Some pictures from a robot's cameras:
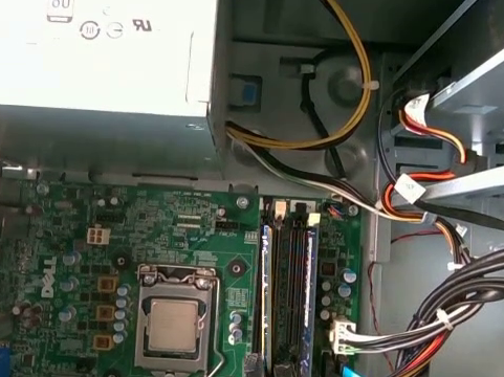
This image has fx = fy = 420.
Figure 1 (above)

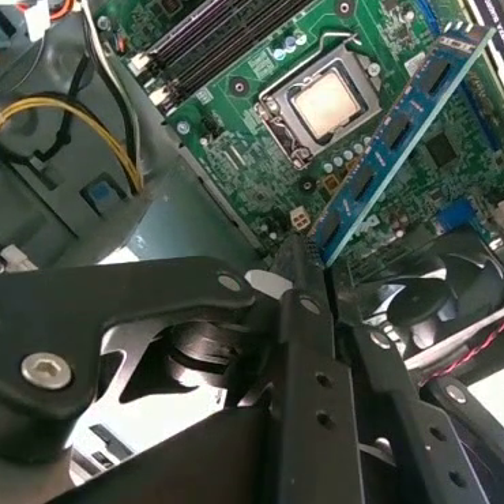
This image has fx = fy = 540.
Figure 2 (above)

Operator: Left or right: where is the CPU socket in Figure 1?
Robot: Left
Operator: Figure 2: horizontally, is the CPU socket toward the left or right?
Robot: Right
